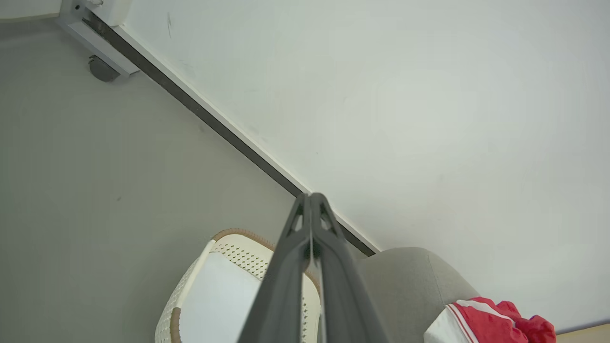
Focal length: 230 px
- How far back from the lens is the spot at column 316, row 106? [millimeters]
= 688
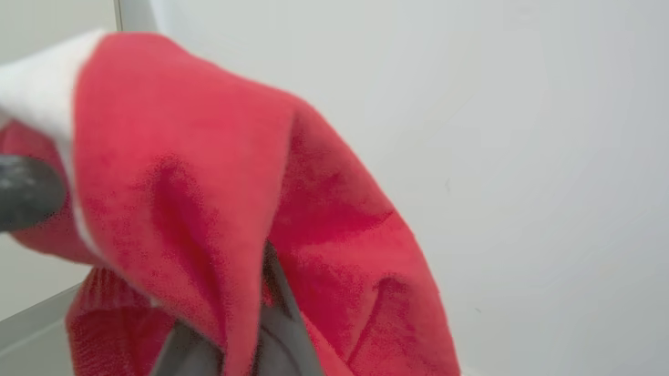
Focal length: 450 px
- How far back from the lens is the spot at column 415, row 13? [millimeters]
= 654
